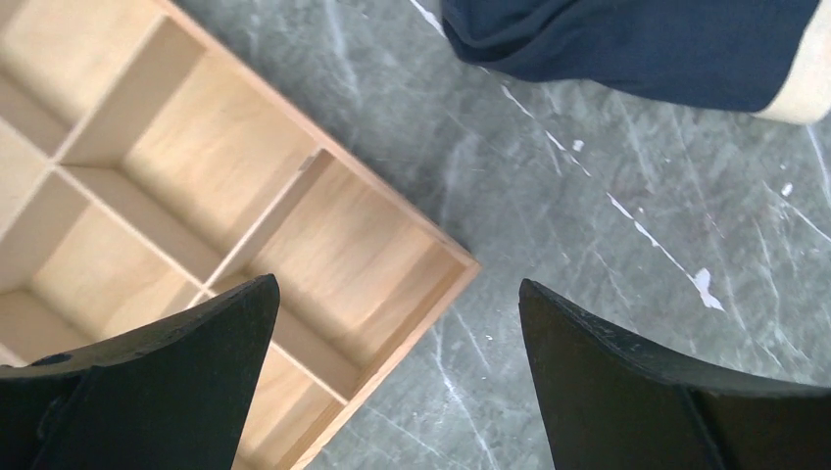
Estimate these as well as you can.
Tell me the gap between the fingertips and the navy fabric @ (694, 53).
23.1 centimetres

